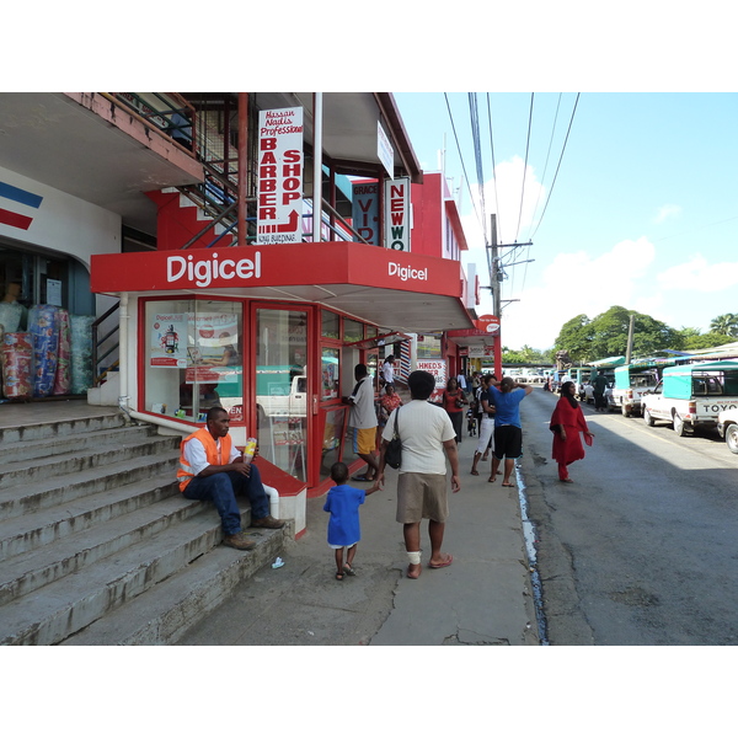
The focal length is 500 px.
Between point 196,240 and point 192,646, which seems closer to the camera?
point 192,646

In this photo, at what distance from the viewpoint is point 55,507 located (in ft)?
13.2

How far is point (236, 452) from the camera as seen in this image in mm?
5133

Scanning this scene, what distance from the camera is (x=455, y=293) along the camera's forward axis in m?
6.34

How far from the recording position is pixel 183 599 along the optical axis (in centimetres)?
337

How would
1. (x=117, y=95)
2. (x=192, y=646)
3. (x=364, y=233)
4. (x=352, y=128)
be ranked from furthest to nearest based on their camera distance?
1. (x=364, y=233)
2. (x=352, y=128)
3. (x=117, y=95)
4. (x=192, y=646)

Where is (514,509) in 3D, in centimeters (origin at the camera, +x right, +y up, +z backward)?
(191, -184, -650)

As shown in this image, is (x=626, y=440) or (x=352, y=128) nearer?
(x=352, y=128)

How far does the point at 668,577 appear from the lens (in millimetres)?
4324

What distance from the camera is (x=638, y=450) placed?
36.7ft

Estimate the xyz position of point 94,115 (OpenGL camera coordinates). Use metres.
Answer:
(-3.05, 2.82, -5.51)

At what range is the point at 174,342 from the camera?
20.9ft

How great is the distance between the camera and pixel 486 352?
2414cm

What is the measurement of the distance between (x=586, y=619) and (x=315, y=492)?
4039 mm

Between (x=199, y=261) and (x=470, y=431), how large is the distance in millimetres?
10618

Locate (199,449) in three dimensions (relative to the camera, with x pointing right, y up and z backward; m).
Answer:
(-1.58, -0.75, -4.62)

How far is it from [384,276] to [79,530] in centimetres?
373

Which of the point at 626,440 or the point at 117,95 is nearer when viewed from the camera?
the point at 117,95

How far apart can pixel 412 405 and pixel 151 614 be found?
8.11ft

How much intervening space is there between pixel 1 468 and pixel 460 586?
398 centimetres

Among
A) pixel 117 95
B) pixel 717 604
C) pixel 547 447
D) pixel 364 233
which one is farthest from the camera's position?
pixel 547 447

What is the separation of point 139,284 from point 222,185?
3.65m

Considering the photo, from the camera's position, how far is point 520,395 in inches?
298
